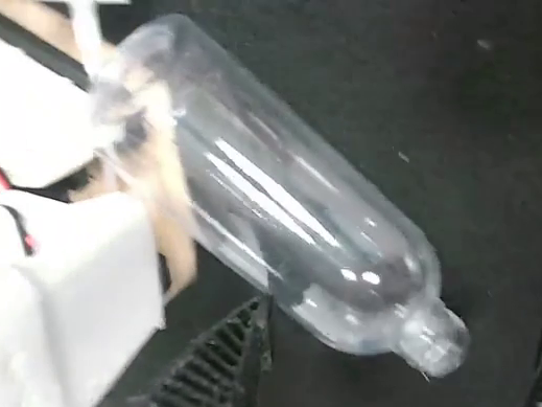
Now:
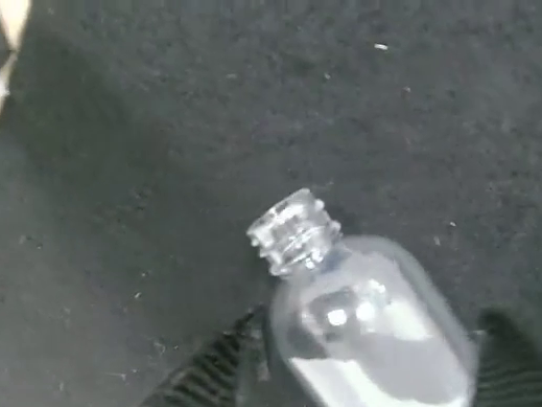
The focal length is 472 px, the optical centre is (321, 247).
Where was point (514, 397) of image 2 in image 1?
on the gripper
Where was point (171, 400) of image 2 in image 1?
on the gripper
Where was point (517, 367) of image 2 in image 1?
on the gripper
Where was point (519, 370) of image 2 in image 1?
on the gripper
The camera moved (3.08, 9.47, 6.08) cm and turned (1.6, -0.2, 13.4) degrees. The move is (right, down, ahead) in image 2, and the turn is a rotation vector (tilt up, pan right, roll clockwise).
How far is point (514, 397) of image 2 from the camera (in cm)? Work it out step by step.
In image 1: it moves with the camera, so can't triangulate
Estimated depth ≈ 9.1 cm
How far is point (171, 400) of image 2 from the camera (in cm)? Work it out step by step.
In image 1: it moves with the camera, so can't triangulate
Estimated depth ≈ 9.3 cm
